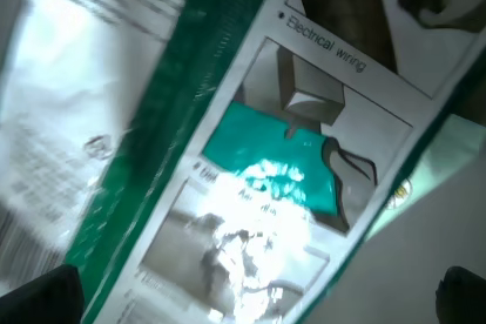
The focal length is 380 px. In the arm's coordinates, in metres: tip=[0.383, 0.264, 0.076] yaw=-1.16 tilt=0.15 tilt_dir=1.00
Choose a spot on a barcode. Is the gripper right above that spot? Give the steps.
Barcode: at (14, 258)
Where the gripper would land: (260, 235)
Gap right in the image ≈ -0.092 m
Gap up in the image ≈ -0.022 m
Image right, in the arm's axes = (cos(yaw), sin(yaw)) = (cos(-1.16), sin(-1.16)) = (0.399, -0.917)
Image up, in the arm's axes = (-sin(yaw), cos(yaw)) = (0.917, 0.399)
Move = gap right · image right + gap up · image up = -0.092 · (0.399, -0.917) + (-0.022) · (0.917, 0.399) = (-0.057, 0.076) m
Goal = tip + move = (0.383, 0.264) + (-0.057, 0.076) = (0.326, 0.340) m
Distance to move = √((-0.057)² + 0.076²) = 0.095 m
Lined up (within 0.02 m)? 0.095 ≥ 0.02, so no
